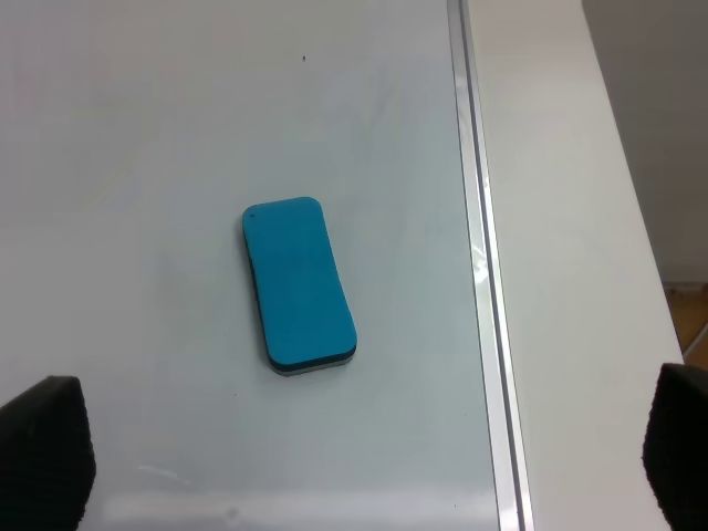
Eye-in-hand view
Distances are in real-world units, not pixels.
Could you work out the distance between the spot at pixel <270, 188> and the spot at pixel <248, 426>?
0.18 meters

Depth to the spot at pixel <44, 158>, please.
0.50 meters or so.

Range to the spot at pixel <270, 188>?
It's 0.50 meters away.

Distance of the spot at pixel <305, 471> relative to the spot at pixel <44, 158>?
The distance is about 0.30 meters.

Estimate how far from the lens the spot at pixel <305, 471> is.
Looks like 0.38 meters.

